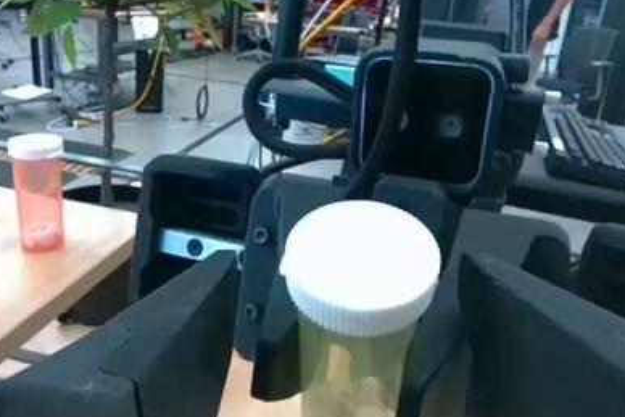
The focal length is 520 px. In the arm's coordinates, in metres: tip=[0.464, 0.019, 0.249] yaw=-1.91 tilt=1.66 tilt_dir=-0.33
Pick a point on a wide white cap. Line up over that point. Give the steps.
Wide white cap: at (37, 145)
Spot straight below the gripper: below the image
Gap right in the image ≈ -0.151 m
Gap up in the image ≈ 0.172 m
Image right, in the arm's axes = (cos(yaw), sin(yaw)) = (cos(-1.91), sin(-1.91)) = (-0.333, -0.943)
Image up, in the arm's axes = (-sin(yaw), cos(yaw)) = (0.943, -0.333)
Move = gap right · image right + gap up · image up = -0.151 · (-0.333, -0.943) + 0.172 · (0.943, -0.333) = (0.212, 0.085) m
New position = tip + move = (0.464, 0.019) + (0.212, 0.085) = (0.676, 0.104) m
Distance to move = √(0.212² + 0.085²) = 0.228 m
Lined up before the move (within 0.02 m)? 0.228 ≥ 0.02, so no
